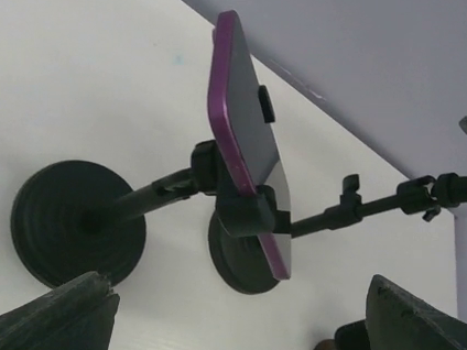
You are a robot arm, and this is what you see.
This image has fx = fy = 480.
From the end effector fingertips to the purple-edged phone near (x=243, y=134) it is 0.078 m.
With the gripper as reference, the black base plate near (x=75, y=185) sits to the left.
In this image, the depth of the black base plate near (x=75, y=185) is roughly 0.386 m.
